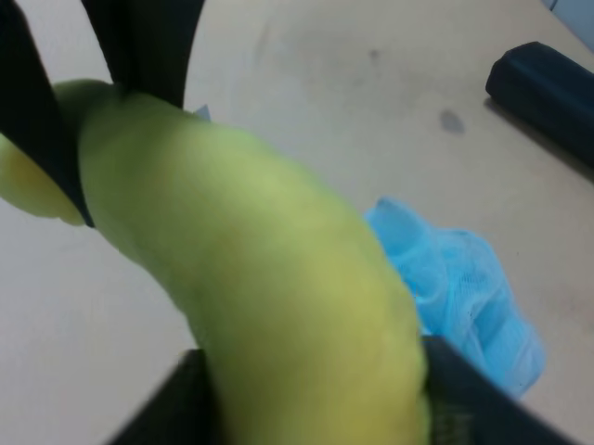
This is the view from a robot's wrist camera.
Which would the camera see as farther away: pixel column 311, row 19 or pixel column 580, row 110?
pixel column 311, row 19
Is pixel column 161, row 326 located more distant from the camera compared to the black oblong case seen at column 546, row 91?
No.
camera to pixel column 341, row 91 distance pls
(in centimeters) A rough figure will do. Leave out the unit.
49
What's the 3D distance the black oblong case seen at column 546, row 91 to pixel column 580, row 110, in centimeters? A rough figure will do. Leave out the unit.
3
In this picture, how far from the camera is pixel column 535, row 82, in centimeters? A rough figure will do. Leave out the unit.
45
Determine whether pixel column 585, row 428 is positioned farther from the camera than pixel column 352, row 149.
No.
